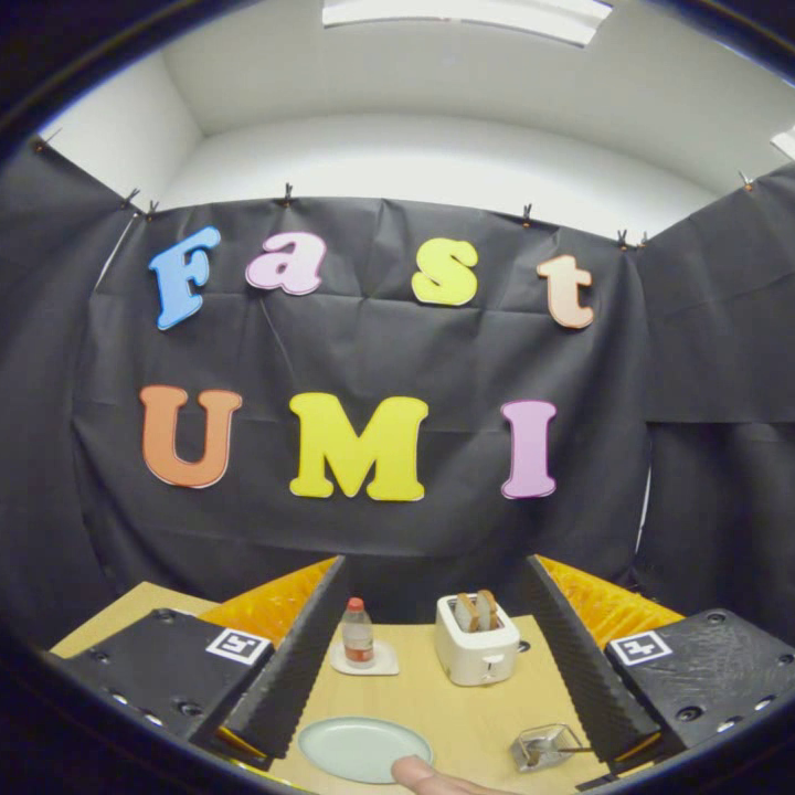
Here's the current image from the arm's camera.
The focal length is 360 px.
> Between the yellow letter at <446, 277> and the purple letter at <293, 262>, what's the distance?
Close to 46 cm.
